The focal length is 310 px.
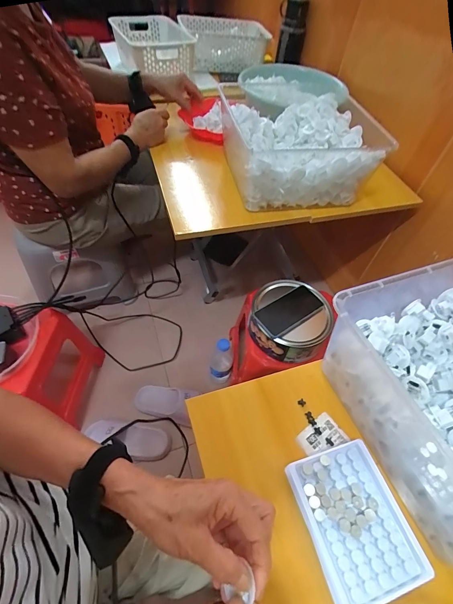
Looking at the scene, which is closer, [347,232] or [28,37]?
[28,37]

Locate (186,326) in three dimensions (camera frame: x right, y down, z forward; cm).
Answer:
(-14.9, 9.1, 114.8)

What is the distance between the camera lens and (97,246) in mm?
807

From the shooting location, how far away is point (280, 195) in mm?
637

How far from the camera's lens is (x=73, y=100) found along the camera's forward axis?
60.0 centimetres

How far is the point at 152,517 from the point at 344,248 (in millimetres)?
1184

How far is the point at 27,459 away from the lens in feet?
0.91

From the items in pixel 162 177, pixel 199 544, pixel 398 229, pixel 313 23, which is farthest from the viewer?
pixel 313 23

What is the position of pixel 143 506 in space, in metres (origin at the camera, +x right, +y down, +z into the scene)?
(-0.066, 0.162, 0.243)

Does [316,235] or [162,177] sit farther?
[316,235]

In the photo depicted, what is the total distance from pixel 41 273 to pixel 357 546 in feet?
3.12

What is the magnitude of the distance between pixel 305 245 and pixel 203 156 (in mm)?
555

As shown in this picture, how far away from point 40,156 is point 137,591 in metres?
0.67

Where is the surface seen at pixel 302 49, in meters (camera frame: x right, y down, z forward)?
(0.295, -0.978, 1.182)

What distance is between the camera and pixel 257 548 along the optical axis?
240mm

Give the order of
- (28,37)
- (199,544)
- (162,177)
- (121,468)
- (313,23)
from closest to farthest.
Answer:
(199,544), (121,468), (28,37), (162,177), (313,23)

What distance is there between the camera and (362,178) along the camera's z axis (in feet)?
2.12

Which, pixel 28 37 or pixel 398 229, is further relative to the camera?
pixel 398 229

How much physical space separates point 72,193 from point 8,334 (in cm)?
32.2

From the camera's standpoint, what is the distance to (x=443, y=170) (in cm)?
69.8

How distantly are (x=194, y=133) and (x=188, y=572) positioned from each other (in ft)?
2.93

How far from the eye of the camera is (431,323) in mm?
415

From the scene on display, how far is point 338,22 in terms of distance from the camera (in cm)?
99.4
